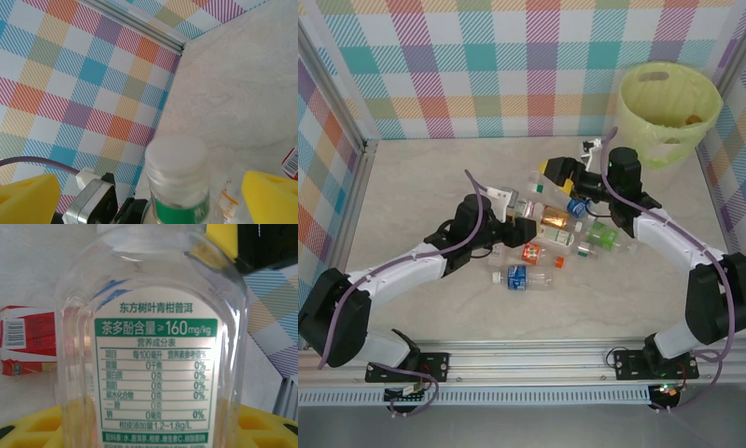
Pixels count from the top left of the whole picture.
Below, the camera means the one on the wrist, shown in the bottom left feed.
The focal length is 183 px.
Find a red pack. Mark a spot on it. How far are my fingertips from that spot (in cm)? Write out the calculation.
Where the fingertips would meet: at (147, 405), depth ≈ 9.3 cm
Red pack: at (23, 337), depth ≈ 17.6 cm
Forward = object depth − fingertip depth = 17.6 − 9.3 = 8.3 cm
Right of the fingertips ≈ -12.0 cm
Down from the fingertips ≈ -3.4 cm
Straight-line distance = √(forward² + right² + down²) = √(8.3² + (-12.0)² + (-3.4)²) = 15.0 cm
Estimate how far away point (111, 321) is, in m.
0.05
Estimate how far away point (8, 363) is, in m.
0.18
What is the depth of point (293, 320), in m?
0.54
